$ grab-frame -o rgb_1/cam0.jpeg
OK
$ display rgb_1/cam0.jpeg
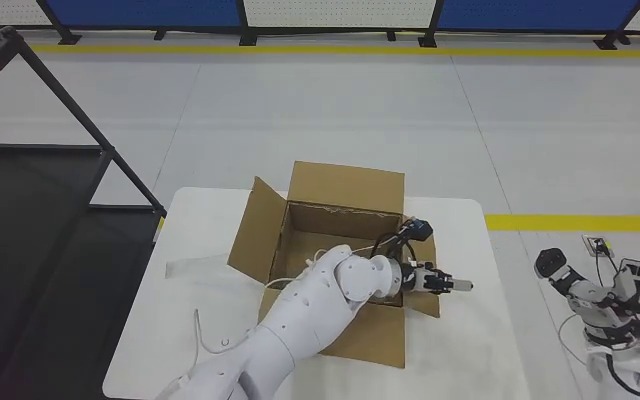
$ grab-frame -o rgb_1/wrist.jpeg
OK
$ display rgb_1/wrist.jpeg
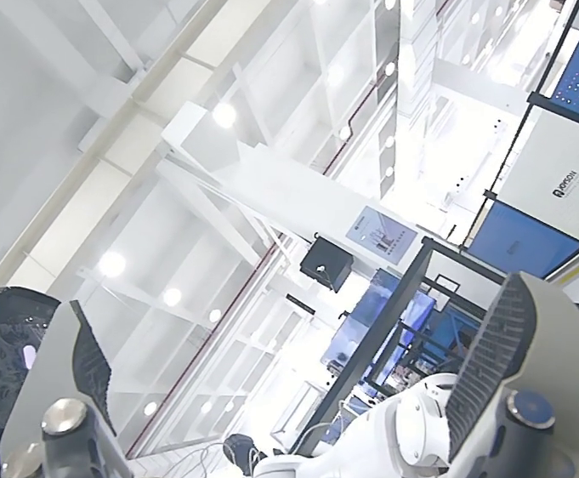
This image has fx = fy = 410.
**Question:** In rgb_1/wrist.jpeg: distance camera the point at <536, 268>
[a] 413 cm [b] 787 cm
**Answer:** a

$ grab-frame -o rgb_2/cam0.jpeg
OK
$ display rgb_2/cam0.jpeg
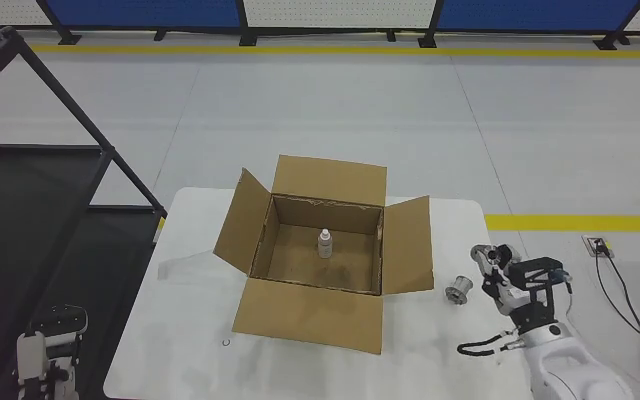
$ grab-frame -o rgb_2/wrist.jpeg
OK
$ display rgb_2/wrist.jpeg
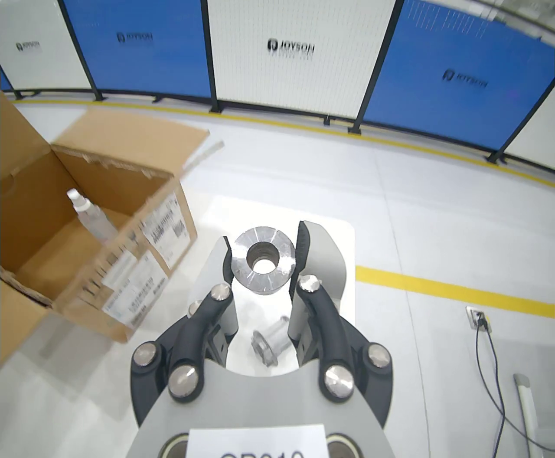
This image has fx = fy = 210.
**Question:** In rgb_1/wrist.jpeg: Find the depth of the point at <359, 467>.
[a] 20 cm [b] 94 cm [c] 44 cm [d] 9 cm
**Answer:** c

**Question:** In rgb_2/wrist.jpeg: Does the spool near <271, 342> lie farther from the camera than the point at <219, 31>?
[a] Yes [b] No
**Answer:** b

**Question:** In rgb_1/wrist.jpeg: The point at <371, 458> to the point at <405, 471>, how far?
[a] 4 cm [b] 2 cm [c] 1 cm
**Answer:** a

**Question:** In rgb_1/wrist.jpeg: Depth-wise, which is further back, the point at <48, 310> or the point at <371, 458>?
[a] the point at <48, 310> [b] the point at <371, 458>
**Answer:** a

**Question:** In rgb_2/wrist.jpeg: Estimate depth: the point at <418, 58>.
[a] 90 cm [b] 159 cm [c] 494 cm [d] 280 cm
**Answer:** b

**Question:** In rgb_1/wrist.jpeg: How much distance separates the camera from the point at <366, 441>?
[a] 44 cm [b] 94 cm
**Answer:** a

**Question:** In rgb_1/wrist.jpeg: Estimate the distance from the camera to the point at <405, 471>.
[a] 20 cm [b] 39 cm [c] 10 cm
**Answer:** b

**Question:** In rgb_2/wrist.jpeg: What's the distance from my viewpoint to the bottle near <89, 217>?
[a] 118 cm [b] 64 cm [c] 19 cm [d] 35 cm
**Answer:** d

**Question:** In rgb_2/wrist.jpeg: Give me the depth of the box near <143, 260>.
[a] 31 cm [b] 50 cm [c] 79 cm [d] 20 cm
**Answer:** a

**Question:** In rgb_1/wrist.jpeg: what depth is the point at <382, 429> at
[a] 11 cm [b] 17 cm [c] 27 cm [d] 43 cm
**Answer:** d

